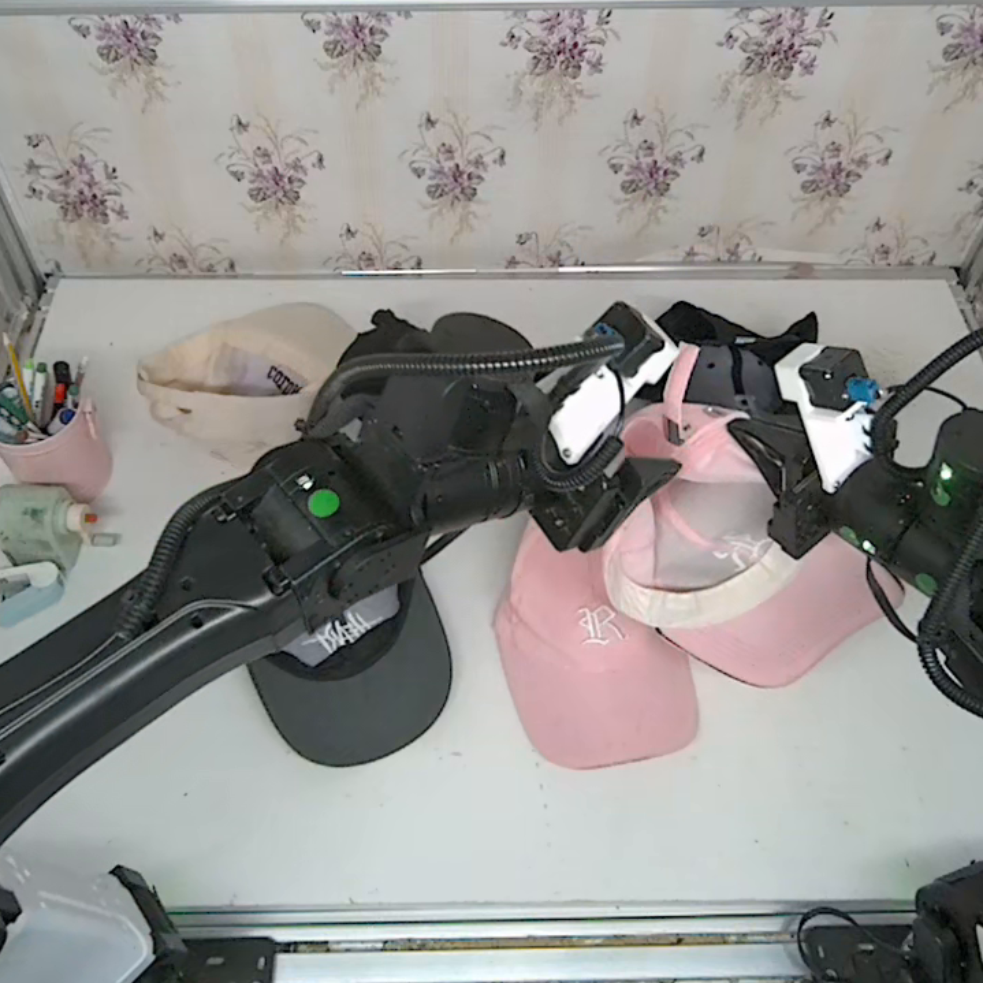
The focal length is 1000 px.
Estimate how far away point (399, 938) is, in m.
0.79
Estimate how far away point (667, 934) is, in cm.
78.6
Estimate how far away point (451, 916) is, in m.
0.80
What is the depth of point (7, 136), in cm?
112.1
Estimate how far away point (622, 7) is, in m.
1.03
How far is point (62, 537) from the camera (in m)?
0.94
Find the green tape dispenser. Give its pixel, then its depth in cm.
(36, 525), 92.5 cm
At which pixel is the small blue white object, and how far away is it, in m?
(18, 592), 0.945 m
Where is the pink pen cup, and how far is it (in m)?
(36, 420), 0.990 m
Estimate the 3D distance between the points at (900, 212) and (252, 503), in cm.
101.4
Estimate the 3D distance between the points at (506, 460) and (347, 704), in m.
0.43
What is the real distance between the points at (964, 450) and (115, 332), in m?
0.95
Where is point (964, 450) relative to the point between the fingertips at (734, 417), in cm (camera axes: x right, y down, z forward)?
8.1, 1.0, -18.3
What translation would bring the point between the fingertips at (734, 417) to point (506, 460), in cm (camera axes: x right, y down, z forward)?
-17.5, 1.5, -18.3
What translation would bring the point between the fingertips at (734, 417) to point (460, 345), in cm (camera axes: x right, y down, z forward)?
-19.9, -4.7, -24.6
